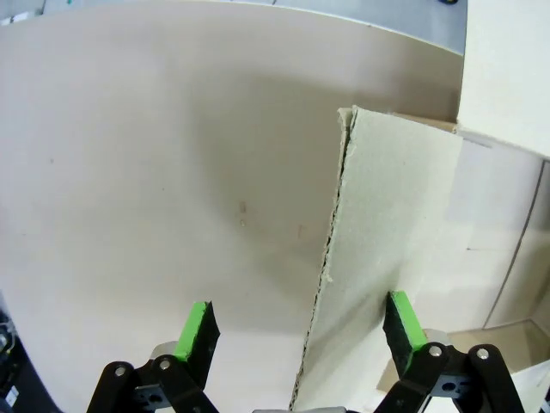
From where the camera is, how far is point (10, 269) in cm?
27.9

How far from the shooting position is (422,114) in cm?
24.9

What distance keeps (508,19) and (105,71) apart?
0.310 meters

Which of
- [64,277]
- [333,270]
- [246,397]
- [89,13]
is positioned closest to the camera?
[333,270]

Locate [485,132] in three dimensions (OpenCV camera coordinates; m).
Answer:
(0.132, -0.049, 0.159)

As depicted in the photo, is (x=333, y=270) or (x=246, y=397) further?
(x=246, y=397)

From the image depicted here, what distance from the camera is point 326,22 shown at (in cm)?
21.9

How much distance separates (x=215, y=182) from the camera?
0.854ft

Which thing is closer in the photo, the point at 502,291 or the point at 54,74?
the point at 54,74

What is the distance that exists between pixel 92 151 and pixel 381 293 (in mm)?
255

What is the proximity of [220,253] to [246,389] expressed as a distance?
0.203 meters

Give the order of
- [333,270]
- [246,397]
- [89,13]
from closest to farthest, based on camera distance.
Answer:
[333,270] < [89,13] < [246,397]

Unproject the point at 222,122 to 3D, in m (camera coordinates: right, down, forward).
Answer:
(-0.043, -0.071, 0.243)

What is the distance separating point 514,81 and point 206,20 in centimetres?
23.1

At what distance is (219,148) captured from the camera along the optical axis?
0.250 m

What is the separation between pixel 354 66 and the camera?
0.764ft

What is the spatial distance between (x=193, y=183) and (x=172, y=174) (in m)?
0.020

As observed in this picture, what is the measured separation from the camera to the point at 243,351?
329 mm

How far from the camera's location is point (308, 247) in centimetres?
28.7

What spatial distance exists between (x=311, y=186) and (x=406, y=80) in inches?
4.98

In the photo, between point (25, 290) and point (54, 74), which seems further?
point (25, 290)

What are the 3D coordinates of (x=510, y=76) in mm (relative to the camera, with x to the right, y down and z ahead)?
(153, -87, 147)

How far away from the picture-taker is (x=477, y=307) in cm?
33.4
